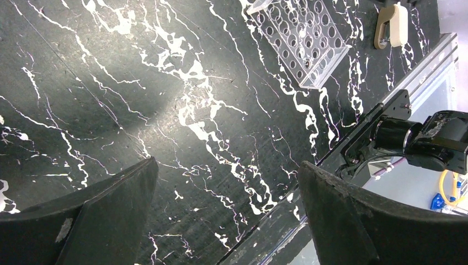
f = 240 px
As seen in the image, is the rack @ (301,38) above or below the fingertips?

Above

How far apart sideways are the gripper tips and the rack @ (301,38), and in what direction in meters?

Right by 0.097 m

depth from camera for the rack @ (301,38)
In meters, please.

About 0.316 m

